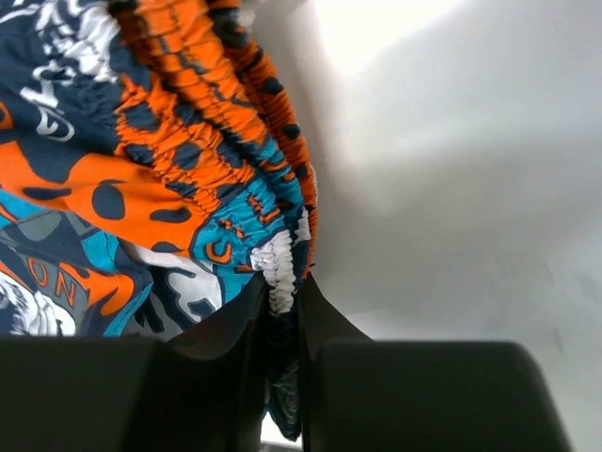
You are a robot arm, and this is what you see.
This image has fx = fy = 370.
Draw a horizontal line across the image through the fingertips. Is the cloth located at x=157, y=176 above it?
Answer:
yes
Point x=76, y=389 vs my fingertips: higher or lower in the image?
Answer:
lower
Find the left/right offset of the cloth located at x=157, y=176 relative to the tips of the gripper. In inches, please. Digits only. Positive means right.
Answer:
-1.5
